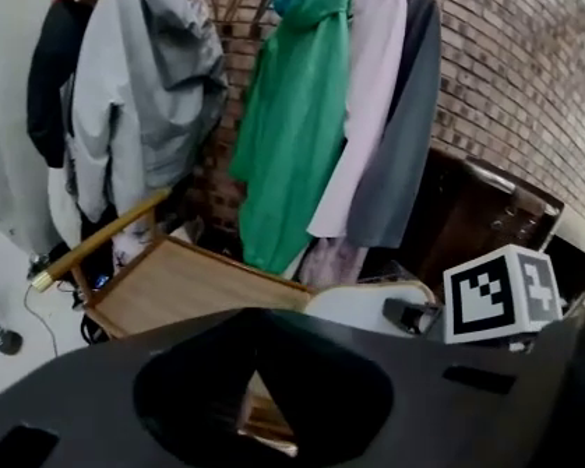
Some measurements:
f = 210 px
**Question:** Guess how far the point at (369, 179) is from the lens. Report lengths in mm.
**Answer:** 390 millimetres.

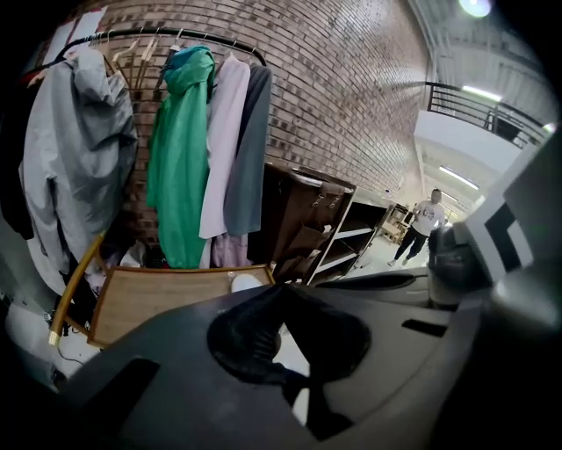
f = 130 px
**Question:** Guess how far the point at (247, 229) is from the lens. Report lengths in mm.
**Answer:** 428 millimetres.

